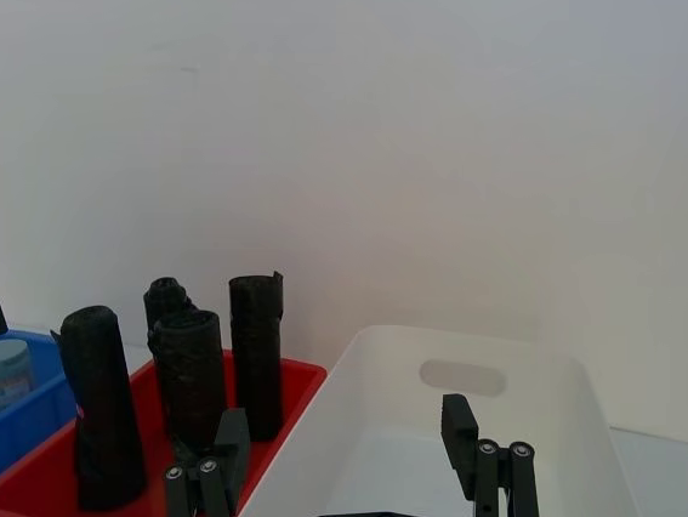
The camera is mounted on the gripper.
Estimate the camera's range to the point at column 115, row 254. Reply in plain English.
The point at column 115, row 254 has a depth from the camera of 607 millimeters.
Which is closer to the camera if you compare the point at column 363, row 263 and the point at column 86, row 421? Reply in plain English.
Of the point at column 363, row 263 and the point at column 86, row 421, nearest the camera position is the point at column 86, row 421.
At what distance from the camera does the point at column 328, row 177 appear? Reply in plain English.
From where the picture was taken, the point at column 328, row 177 is about 497 millimeters away.
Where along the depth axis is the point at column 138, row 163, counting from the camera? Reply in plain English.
The range from the camera to the point at column 138, row 163 is 555 millimeters.
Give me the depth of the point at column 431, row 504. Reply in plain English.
The distance from the camera to the point at column 431, row 504 is 398 millimeters.
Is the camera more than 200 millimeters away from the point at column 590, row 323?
yes
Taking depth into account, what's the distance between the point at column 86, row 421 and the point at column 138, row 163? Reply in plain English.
The point at column 86, row 421 and the point at column 138, row 163 sit about 315 millimeters from each other.
